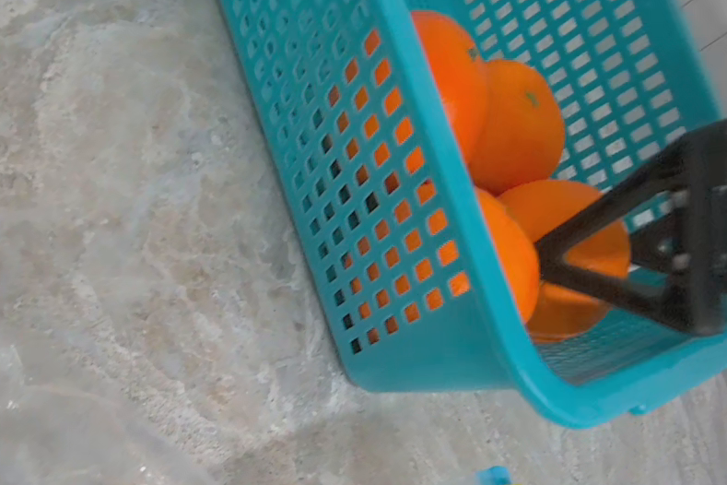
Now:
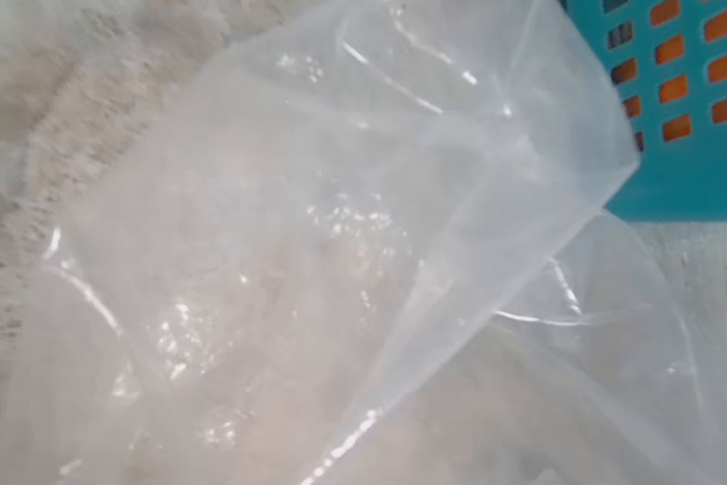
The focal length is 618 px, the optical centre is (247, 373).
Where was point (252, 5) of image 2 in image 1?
[27, 345]
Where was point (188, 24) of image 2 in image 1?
out of view
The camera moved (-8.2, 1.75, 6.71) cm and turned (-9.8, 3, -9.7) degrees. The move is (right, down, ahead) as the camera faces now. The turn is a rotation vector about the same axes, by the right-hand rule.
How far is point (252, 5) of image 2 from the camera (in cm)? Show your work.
Match in image 1: (27, 345)
Lens distortion: small, but non-square pixels can throw off triangulation
Depth ≈ 13.6 cm
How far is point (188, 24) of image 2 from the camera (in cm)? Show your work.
Match in image 1: out of view, so can't triangulate
Depth ≈ 12.6 cm
